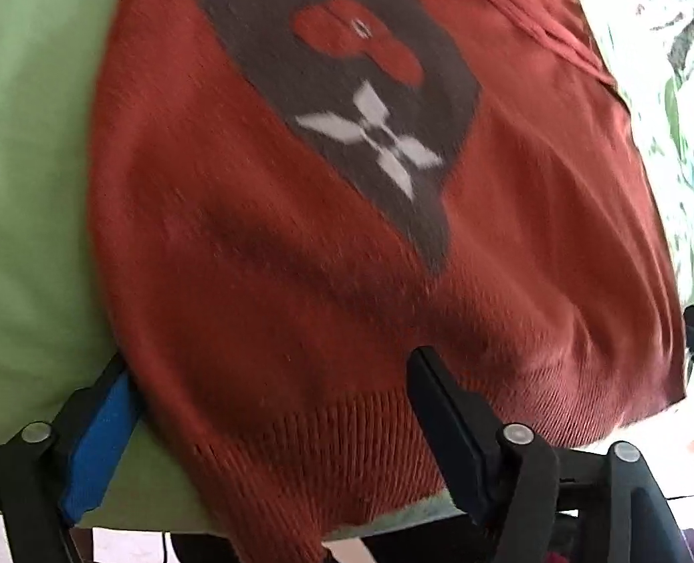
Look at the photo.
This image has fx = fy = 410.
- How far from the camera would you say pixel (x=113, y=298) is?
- Depth: 9.5 centimetres.
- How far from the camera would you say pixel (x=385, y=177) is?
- Depth: 14.4 centimetres.
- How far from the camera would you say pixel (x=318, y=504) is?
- Depth: 11.5 centimetres.
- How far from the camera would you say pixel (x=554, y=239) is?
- Depth: 22.0 centimetres.
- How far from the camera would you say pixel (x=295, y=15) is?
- Depth: 14.6 centimetres.
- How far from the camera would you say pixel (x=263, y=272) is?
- Depth: 11.8 centimetres.
